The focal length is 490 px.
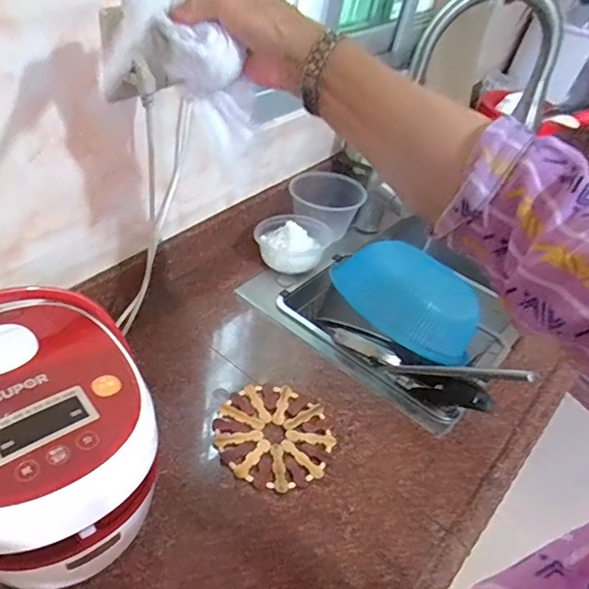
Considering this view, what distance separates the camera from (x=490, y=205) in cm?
34.6

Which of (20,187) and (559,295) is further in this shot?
(20,187)

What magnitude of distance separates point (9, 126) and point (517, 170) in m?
0.46

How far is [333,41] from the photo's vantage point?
1.219 ft

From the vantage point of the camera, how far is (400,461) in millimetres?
652

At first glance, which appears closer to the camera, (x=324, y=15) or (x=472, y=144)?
(x=472, y=144)

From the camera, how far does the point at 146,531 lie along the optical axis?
51.0 centimetres

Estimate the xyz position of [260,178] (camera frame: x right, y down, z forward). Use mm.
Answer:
(-68, -202, 907)

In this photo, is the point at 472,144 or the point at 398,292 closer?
the point at 472,144

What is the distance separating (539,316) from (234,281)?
60.2 centimetres

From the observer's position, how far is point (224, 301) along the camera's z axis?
817 mm

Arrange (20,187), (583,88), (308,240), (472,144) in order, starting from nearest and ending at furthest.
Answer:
1. (472,144)
2. (20,187)
3. (308,240)
4. (583,88)

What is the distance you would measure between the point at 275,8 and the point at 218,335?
0.48 metres

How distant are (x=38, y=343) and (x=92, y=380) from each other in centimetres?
7.3

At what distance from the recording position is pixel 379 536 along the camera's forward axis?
0.57 metres

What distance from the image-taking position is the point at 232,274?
0.87m

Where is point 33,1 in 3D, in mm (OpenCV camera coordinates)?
(-240, -264, 451)

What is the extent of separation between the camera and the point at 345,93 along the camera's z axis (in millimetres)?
377

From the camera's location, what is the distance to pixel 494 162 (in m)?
0.34

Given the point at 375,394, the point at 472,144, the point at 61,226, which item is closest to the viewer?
the point at 472,144

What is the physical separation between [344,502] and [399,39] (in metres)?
0.90

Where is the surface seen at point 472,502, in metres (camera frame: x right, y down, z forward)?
(0.222, 0.266, 0.632)

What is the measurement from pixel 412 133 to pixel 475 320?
441mm
